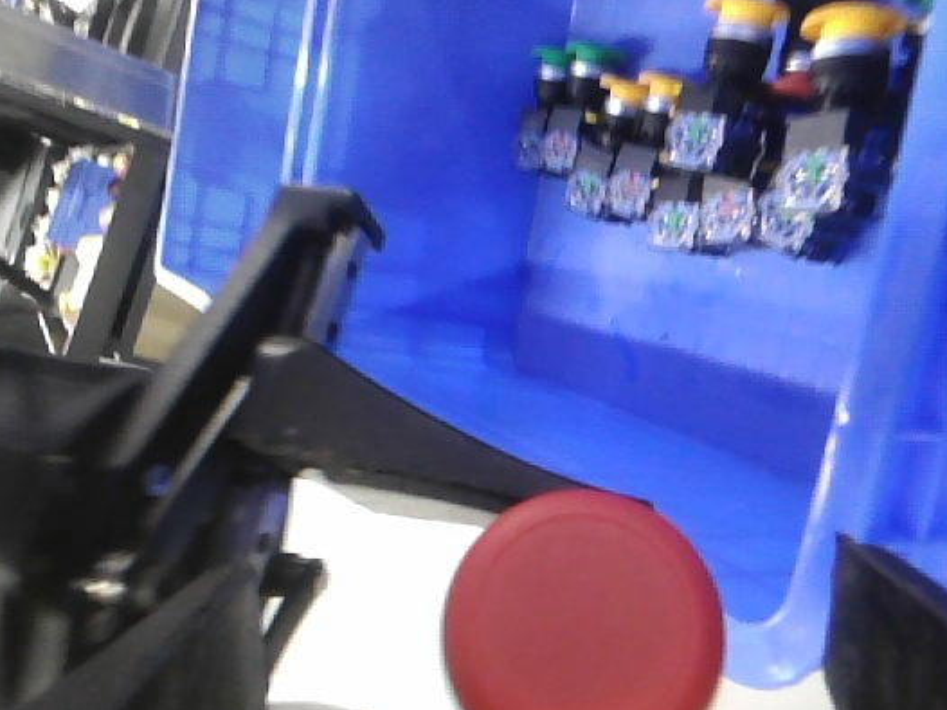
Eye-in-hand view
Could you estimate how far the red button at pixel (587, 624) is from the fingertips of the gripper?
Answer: The red button at pixel (587, 624) is 6 millimetres away.
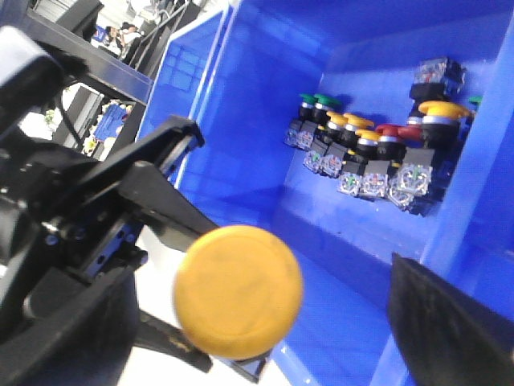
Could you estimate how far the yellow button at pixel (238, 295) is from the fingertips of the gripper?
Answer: The yellow button at pixel (238, 295) is 10 millimetres away.
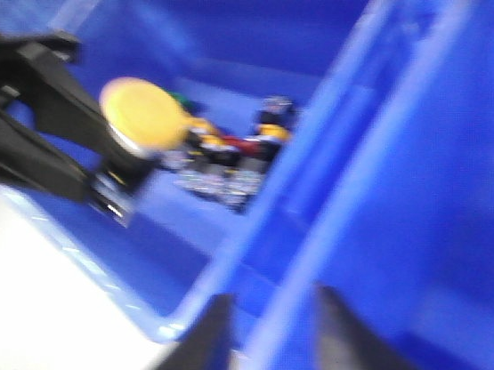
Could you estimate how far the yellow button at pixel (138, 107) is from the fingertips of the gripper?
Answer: The yellow button at pixel (138, 107) is 142 millimetres away.
